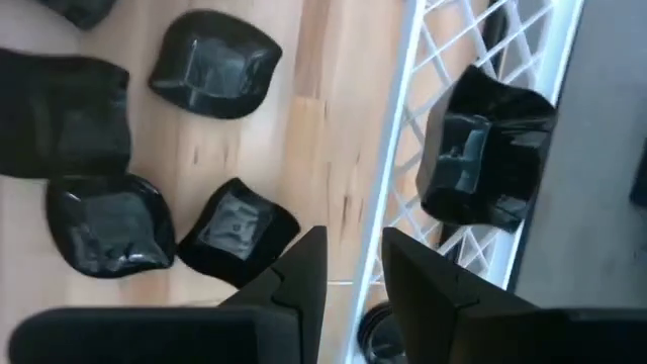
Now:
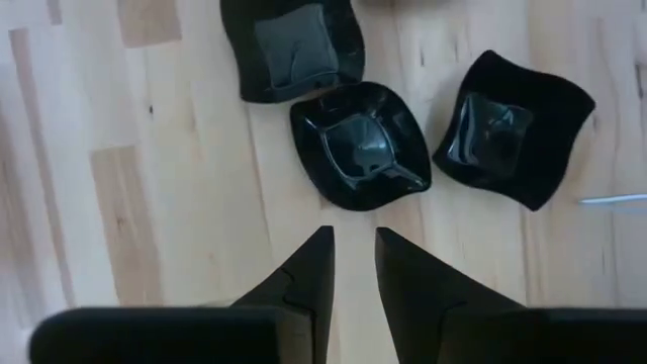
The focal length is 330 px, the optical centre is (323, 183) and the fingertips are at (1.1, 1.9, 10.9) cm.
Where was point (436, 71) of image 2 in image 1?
[205, 170]
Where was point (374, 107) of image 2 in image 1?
[139, 193]
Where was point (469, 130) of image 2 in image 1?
[211, 232]
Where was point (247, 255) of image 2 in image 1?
out of view
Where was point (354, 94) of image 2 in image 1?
[121, 180]
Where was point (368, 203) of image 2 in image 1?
[113, 272]
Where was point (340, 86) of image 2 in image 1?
[109, 172]
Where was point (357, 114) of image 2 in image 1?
[126, 193]
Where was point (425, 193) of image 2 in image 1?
[170, 269]
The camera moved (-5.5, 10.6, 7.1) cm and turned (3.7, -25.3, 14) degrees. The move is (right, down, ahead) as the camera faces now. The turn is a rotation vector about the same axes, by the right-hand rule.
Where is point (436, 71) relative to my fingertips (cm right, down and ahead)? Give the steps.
Same point in image 1: (205, 170)
Lens distortion: small
Corrected for the turn = (205, 170) rotated by (-3.7, 25.3, -14) degrees = (357, 202)
Parallax in y = 202 - 71 = 131 px
Pixels from centre = 202 - 183 = 19 px
Depth = (focal length × move down - pixels from centre × move ahead) / parallax = (330 × 10.6 - 19 × 7.1) / 131 = (3498 - 134.9) / 131 = 3363.1 / 131 = 25.7 cm
Right of the camera = (x - centre x) × depth / focal length = (436 - 323) × 25.7 / 330 = 8.8 cm
Down from the camera = (y - centre y) × depth / focal length = (71 - 183) × 25.7 / 330 = -8.7 cm
Offset = (right, down, depth) - fingertips = (8.8, -8.7, 25.7) - (1.1, 1.9, 10.9) = (7.7, -10.6, 14.8) cm
Between the fingers? no
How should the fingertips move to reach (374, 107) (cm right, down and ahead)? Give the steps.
Same point in image 1: (139, 193)
Lens distortion: small
Corrected for the turn = (139, 193) rotated by (-3.7, 25.3, -14) degrees = (308, 235)
Parallax in y = 235 - 107 = 128 px
Pixels from centre = 235 - 183 = 52 px
Depth = (focal length × move down - pixels from centre × move ahead) / parallax = (330 × 10.6 - 52 × 7.1) / 128 = (3498 - 369.2) / 128 = 3128.8 / 128 = 24.4 cm
Right of the camera = (x - centre x) × depth / focal length = (374 - 323) × 24.4 / 330 = 3.8 cm
Down from the camera = (y - centre y) × depth / focal length = (107 - 183) × 24.4 / 330 = -5.6 cm
Offset = (right, down, depth) - fingertips = (3.8, -5.6, 24.4) - (1.1, 1.9, 10.9) = (2.7, -7.5, 13.5) cm
Between the fingers? no
